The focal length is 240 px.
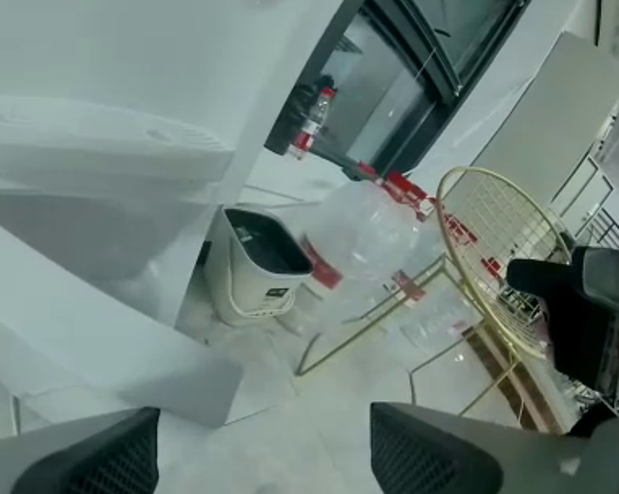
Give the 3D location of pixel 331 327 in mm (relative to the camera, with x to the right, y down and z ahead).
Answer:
(78, 266, 789)

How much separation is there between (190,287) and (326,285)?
0.374m

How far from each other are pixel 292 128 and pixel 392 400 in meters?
0.897

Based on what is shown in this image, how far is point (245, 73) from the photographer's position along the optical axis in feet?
0.596

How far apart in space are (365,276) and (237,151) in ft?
1.586

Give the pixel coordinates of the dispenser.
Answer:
[62,44]

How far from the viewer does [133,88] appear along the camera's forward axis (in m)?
0.142

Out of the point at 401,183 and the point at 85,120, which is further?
the point at 401,183

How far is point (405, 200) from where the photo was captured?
1.988ft

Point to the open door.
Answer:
(73, 323)

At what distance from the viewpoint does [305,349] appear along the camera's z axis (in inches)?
27.23

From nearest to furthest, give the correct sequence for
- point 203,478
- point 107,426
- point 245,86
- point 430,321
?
point 107,426
point 245,86
point 203,478
point 430,321

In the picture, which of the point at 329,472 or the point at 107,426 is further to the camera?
the point at 329,472

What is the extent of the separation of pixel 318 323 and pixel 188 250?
508 mm

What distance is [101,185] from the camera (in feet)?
0.435

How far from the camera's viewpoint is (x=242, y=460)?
0.350 m

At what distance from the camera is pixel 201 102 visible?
18.1 centimetres

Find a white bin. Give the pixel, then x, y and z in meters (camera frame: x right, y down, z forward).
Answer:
[258, 271], at (-0.104, 0.049, 0.494)

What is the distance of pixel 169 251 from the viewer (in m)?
0.287

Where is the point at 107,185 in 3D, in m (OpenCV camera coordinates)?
(-0.136, -0.049, 0.136)
